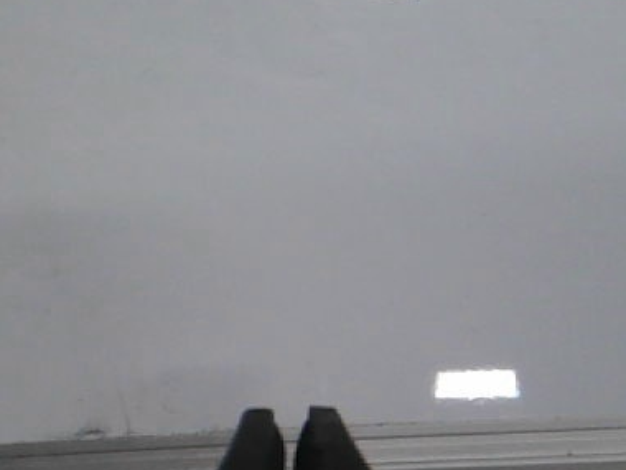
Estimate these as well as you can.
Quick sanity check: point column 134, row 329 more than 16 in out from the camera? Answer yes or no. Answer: no
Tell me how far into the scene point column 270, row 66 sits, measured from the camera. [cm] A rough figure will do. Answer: 21
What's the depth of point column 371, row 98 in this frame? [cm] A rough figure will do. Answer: 21
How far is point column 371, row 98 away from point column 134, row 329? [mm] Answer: 82
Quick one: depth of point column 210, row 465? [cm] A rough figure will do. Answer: 16
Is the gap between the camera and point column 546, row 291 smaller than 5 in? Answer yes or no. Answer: no
